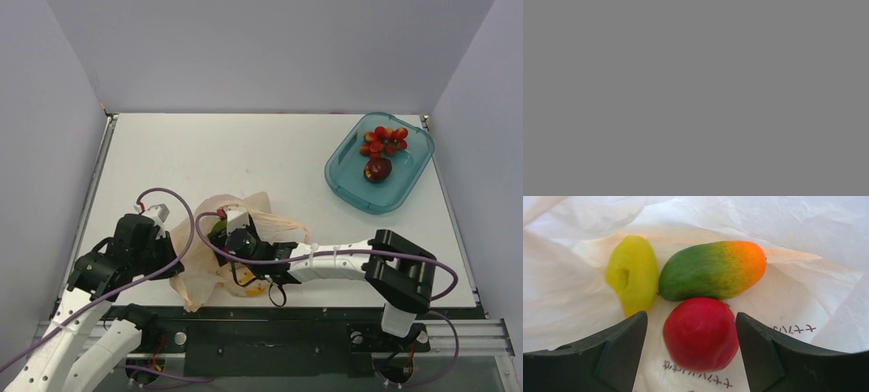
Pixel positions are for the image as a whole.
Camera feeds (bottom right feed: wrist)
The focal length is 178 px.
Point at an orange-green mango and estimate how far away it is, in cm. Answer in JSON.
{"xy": [712, 270], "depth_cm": 17.7}
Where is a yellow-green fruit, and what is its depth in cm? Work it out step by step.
Pixel: (633, 274)
Edge pixels: (618, 244), (651, 306)
Apparent size = sqrt((651 - 618)**2 + (306 - 244)**2) = 70 px
True size ~ 7.8 cm
Depth = focal length * true size / apparent size = 178 * 7.8 / 70 = 19.8 cm
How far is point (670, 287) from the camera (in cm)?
18.6
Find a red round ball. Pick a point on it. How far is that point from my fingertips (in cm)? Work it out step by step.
Where the fingertips would meet: at (690, 315), depth ~ 14.9 cm
Red round ball: at (701, 334), depth ~ 15.2 cm
Forward = object depth - fingertip depth = 15.2 - 14.9 = 0.3 cm
Right of the fingertips ~ 0.9 cm
Down from the fingertips ~ 1.7 cm
Straight-line distance = sqrt(forward**2 + right**2 + down**2) = sqrt(0.3**2 + 0.9**2 + 1.7**2) = 1.9 cm
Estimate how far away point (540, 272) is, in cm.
23.8
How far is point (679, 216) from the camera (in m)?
0.246
